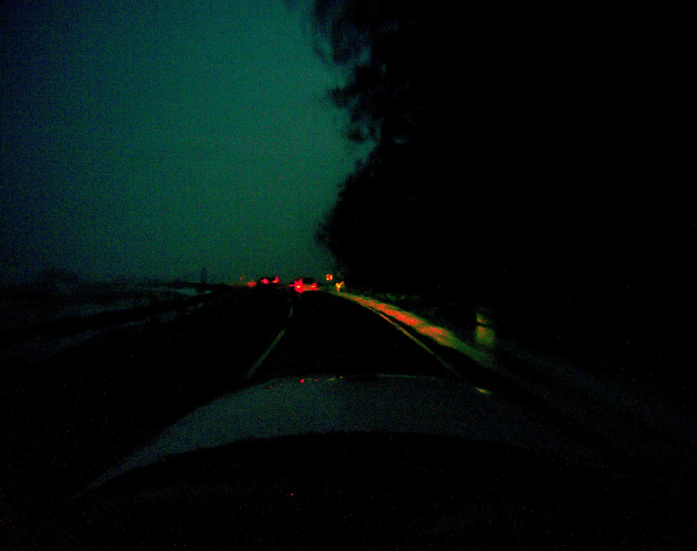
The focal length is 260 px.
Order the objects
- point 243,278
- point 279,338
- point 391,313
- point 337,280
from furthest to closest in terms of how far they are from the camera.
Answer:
point 243,278 > point 337,280 > point 391,313 > point 279,338

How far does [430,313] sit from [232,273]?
42275 millimetres

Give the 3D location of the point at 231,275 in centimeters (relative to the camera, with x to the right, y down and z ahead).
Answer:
(-2151, 33, 4611)

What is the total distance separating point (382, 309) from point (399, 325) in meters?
2.99

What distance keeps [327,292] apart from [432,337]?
16.4 m

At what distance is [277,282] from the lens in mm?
31352

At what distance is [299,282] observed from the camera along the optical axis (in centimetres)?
2073

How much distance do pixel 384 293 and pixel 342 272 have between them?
6950 millimetres

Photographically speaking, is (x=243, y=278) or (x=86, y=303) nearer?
(x=86, y=303)

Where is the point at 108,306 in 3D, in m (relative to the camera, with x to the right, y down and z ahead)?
(-14.08, 1.87, 14.98)

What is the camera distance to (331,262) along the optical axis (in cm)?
2529

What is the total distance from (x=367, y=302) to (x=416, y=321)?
5.53m

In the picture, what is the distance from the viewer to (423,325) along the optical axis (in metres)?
6.98

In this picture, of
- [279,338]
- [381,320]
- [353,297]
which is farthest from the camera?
[353,297]

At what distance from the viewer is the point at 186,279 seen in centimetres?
5457

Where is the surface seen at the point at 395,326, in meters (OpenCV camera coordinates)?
(1.23, 1.52, 7.68)

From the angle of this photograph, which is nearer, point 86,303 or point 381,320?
point 381,320

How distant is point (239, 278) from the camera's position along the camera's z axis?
46.6 meters

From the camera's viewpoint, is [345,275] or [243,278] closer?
[345,275]

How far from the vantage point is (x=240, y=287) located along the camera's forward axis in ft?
152

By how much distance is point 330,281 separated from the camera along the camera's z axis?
999 inches

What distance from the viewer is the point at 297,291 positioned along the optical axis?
20.5 m

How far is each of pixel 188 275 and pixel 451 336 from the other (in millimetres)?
61508
